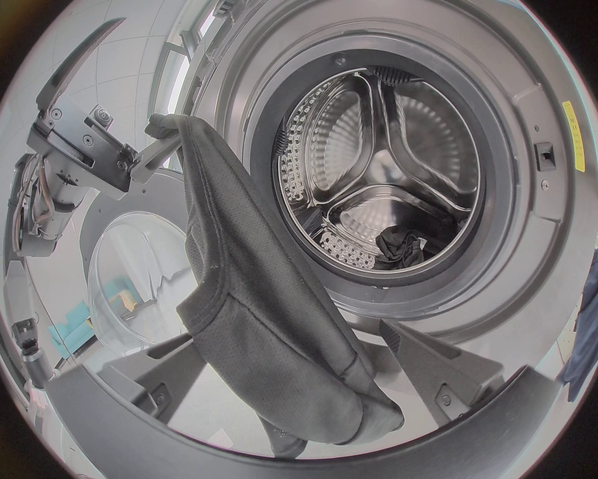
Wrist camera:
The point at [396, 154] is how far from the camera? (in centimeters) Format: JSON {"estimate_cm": 30.9}
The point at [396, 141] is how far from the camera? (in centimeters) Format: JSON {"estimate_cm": 29.6}
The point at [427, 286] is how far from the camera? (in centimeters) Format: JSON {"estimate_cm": 16.2}
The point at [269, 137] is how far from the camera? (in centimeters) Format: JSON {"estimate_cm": 20.7}
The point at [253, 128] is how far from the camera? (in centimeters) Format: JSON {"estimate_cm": 17.5}
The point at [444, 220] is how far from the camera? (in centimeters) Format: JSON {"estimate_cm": 31.6}
